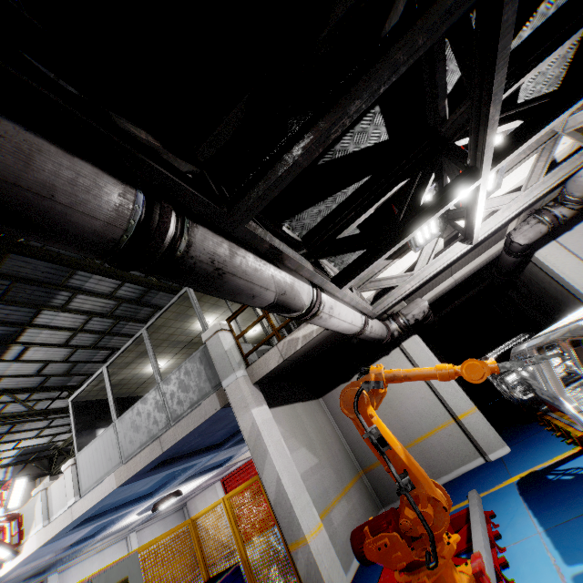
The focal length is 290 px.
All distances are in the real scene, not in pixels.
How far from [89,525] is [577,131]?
15980 millimetres

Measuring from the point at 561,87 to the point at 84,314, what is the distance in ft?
39.4

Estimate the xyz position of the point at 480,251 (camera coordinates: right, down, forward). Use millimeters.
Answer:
(4881, -1023, 7527)

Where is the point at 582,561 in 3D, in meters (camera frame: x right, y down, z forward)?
(2.85, 2.65, 2.86)

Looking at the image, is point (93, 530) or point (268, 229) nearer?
point (268, 229)

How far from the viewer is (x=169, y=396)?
7418mm

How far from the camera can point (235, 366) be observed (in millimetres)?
6293

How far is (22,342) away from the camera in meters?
9.40

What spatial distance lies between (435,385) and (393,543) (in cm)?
563

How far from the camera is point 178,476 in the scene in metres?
11.0

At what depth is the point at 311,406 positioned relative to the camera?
27.8 feet

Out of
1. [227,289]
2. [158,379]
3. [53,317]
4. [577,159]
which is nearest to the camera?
[227,289]

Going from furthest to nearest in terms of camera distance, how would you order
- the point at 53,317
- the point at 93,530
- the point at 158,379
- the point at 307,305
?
the point at 93,530
the point at 53,317
the point at 158,379
the point at 307,305

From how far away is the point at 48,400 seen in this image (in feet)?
40.7

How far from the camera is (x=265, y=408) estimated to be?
6.08 metres

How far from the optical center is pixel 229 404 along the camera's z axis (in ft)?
21.7

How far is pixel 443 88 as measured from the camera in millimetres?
2680

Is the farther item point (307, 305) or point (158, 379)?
point (158, 379)

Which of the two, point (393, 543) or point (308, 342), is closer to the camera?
point (393, 543)

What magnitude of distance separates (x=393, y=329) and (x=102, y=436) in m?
8.58

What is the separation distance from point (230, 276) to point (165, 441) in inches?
269

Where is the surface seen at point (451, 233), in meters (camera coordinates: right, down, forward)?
(2.77, -1.00, 5.04)

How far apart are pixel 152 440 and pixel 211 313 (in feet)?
12.7
